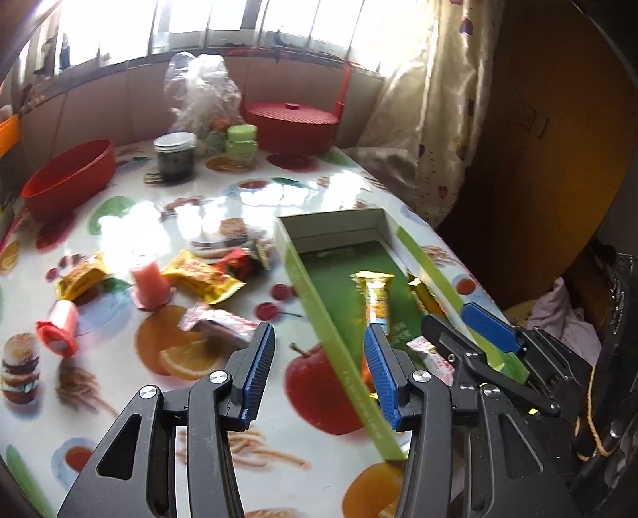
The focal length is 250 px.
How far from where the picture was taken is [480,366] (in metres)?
0.100

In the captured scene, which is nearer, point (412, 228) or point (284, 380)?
point (284, 380)

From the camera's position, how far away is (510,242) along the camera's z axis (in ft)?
2.389

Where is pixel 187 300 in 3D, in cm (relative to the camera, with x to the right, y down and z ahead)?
(-11.9, 3.0, 20.1)

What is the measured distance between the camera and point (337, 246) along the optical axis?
288mm

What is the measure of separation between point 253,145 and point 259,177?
0.238 ft

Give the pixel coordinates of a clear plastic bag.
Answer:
[203, 88]

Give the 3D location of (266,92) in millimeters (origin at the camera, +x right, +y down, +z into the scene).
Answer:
(-131, -455, 508)

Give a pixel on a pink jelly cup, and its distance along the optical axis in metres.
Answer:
(148, 287), 0.176 metres

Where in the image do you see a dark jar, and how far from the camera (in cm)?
(176,155), 30.9 cm

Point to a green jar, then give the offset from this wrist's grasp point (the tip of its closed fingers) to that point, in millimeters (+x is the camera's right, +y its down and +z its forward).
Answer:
(241, 144), offset (-127, -245, 235)

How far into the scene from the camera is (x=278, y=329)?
8.08 inches

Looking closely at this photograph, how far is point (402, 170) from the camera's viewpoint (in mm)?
659

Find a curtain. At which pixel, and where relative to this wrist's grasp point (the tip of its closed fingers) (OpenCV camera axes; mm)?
(431, 120), offset (336, -468, 438)

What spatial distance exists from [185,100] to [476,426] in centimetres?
54.0

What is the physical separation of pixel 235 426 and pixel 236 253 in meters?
0.182

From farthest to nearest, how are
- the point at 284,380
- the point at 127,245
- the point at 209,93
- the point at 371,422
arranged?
the point at 209,93
the point at 127,245
the point at 284,380
the point at 371,422

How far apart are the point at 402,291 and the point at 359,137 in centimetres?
68.6

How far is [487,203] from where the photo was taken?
775mm

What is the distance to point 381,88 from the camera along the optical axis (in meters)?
0.652

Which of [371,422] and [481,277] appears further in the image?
[481,277]

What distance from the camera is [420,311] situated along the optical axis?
246 millimetres

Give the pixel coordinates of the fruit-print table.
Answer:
(303,207)
